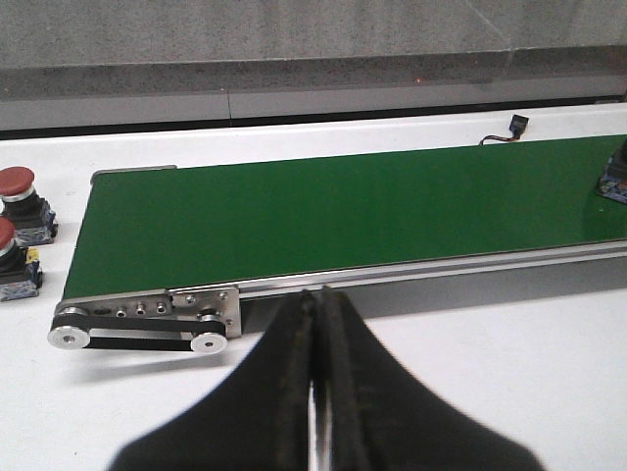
<question>How far apart, point to point, are the spot at pixel column 381, row 133 and the spot at pixel column 243, row 41 (centimeters)? Number only.</question>
<answer>21.5</answer>
<question>For this image, determine the depth of the spot at pixel column 381, row 133. Use centimeters. Number only.</question>
<answer>64.6</answer>
<question>How far does the camera sit from the spot at pixel column 299, row 64 (centimeters)? Number only.</question>
<answer>59.6</answer>
<question>Depth check: is the spot at pixel column 243, row 41 in front of the spot at pixel column 305, row 314 from the camera's point of view?</question>
<answer>no</answer>
